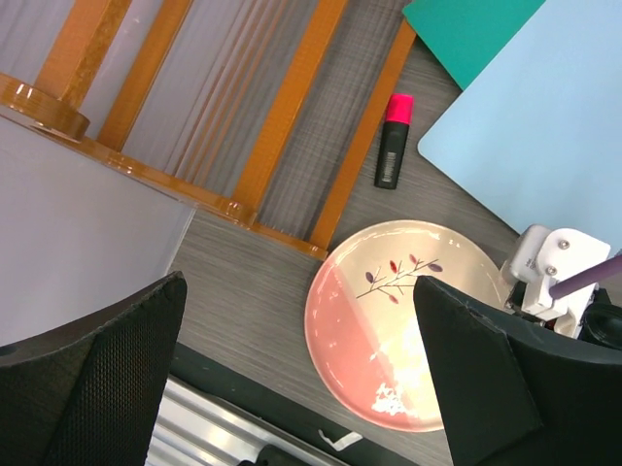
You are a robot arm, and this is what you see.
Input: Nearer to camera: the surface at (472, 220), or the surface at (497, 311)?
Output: the surface at (497, 311)
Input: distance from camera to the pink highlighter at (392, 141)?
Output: 41.4 cm
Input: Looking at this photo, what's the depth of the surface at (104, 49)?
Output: 16.4 cm
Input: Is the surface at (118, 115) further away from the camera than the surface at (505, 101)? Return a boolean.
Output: false
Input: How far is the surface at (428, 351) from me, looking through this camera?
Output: 13.6 cm
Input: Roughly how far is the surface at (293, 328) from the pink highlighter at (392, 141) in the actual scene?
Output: 23.0 cm
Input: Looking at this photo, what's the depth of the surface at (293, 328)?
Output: 41.4 cm
